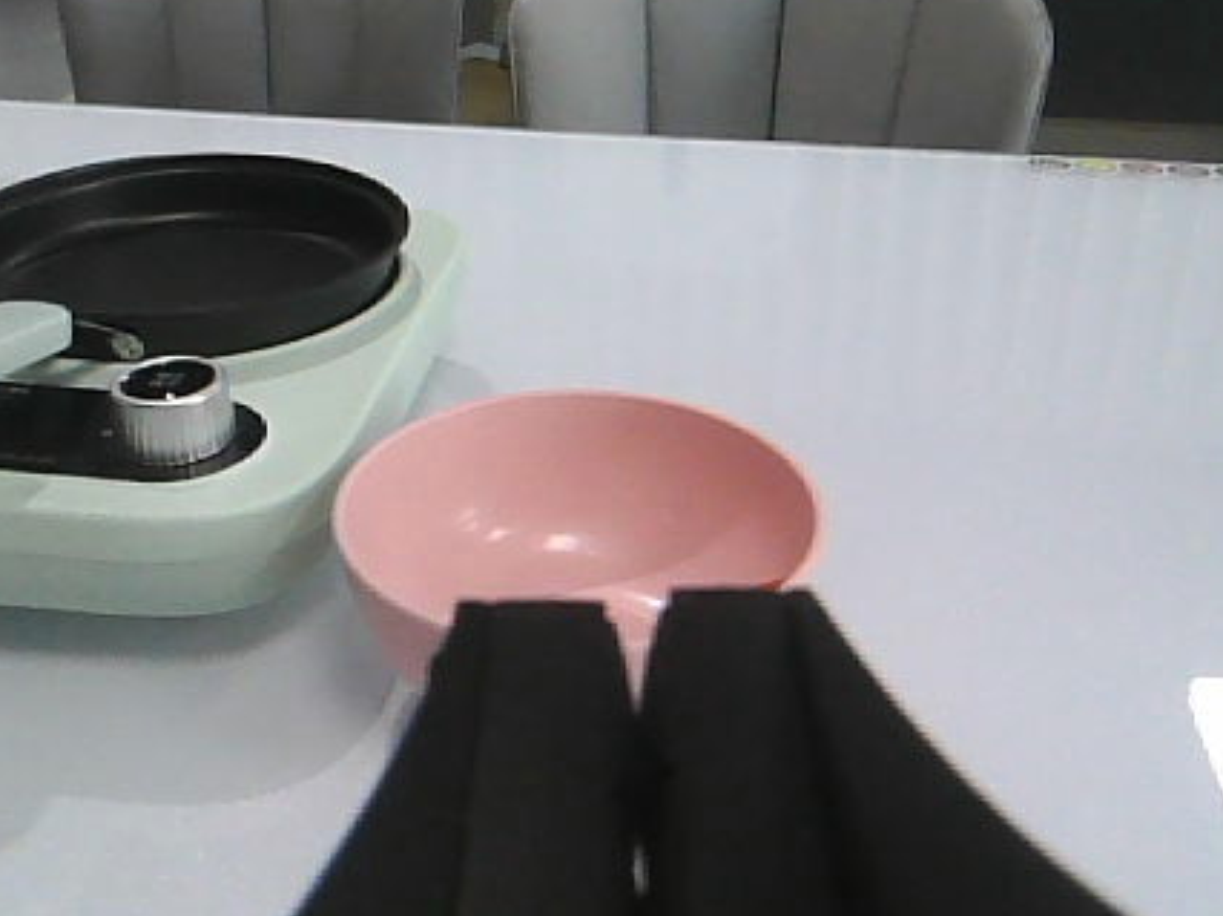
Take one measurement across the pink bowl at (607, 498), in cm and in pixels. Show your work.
Actual size ≈ 12.9 cm
Opposite edges: (340, 544), (819, 519)
Size in the image = √((819 − 340)² + (544 − 519)²) = 480 px
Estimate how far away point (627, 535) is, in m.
0.435
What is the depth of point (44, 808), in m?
0.359
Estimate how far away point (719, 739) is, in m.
0.095
